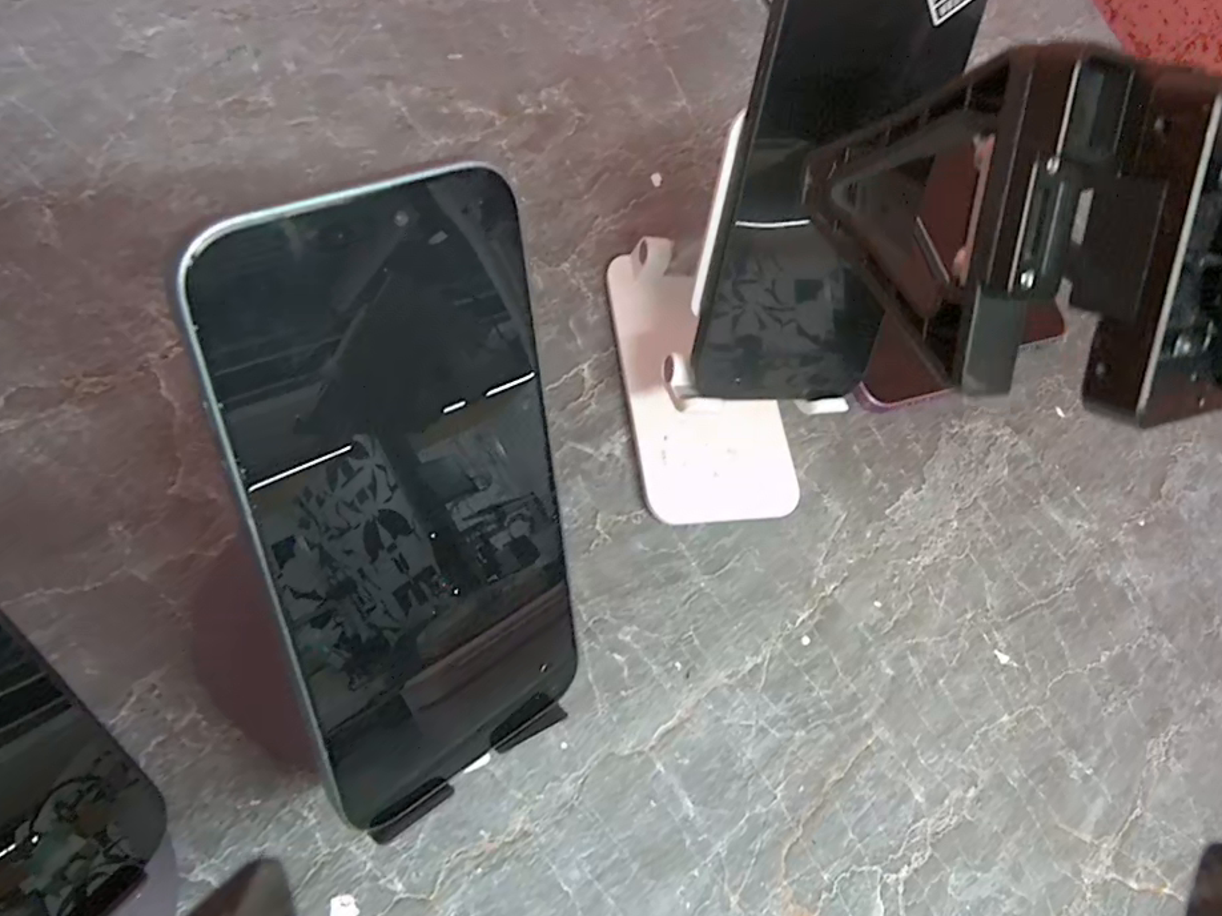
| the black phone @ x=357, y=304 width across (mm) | 69 |
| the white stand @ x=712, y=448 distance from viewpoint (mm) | 352 |
